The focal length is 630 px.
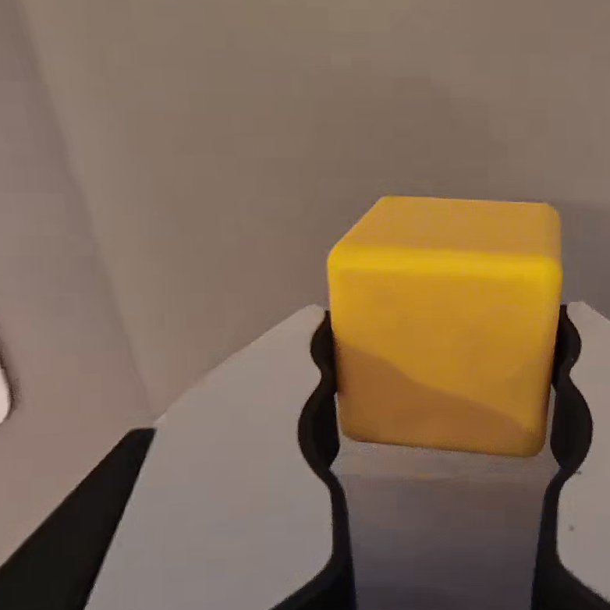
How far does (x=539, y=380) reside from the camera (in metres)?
0.11

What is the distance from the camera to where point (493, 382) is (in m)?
0.11

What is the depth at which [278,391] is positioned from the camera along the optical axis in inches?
4.01

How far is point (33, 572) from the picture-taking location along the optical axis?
7.8 cm

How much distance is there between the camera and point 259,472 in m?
0.09

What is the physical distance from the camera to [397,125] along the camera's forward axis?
204 millimetres

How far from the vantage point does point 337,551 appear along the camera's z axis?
0.236 feet

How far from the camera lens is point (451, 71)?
0.19 metres

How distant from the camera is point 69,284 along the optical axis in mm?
282
